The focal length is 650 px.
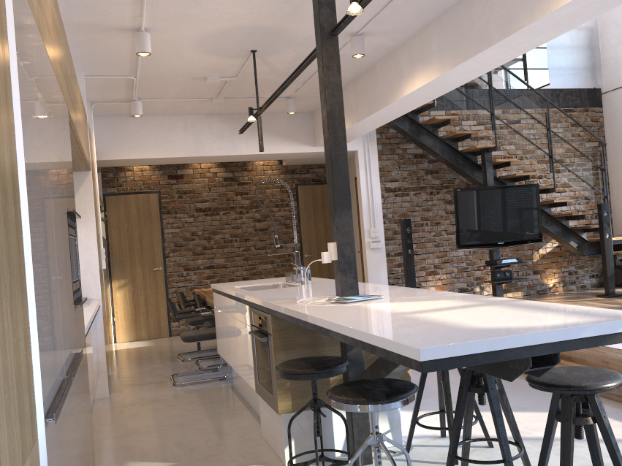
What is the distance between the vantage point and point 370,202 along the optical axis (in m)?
8.49

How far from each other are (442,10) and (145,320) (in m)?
6.34

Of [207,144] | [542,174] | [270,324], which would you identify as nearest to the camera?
[270,324]

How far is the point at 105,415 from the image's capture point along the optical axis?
504 cm

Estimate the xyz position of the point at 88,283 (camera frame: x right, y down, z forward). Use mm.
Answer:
(-1943, 437, 5693)

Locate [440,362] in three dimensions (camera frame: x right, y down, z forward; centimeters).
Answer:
(35, 35, 175)

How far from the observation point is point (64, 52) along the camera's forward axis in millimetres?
3400

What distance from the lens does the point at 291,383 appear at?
3567 mm

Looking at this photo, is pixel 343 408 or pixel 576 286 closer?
pixel 343 408

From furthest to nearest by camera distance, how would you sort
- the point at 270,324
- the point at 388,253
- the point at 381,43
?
the point at 388,253 → the point at 381,43 → the point at 270,324

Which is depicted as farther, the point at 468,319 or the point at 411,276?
the point at 411,276

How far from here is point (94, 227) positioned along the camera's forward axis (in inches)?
225

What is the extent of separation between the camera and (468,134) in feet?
26.3

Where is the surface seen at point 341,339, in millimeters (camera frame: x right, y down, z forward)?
(113, 392, 2387)

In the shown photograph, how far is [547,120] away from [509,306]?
6352 mm

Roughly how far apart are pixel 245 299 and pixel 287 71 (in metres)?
2.87

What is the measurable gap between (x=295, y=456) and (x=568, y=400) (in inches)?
55.2

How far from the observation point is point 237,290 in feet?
15.4

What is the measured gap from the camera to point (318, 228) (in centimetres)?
1012

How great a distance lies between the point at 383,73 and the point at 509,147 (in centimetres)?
373

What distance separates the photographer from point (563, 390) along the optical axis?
2.33m

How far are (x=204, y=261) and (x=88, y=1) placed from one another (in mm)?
5765

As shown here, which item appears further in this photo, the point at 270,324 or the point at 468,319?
the point at 270,324
